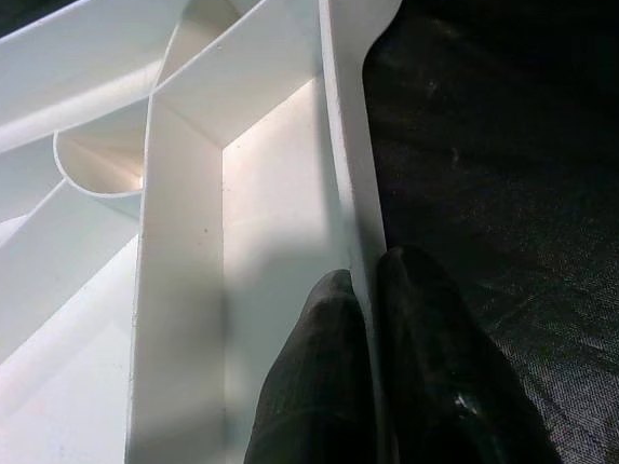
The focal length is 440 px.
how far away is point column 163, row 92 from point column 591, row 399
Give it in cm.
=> 13.8 cm
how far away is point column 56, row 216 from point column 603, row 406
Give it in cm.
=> 16.6 cm
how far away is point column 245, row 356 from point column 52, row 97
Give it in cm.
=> 16.9 cm
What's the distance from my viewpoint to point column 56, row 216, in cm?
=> 15.3 cm
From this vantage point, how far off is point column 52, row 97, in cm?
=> 21.2 cm
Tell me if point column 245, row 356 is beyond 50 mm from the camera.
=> yes
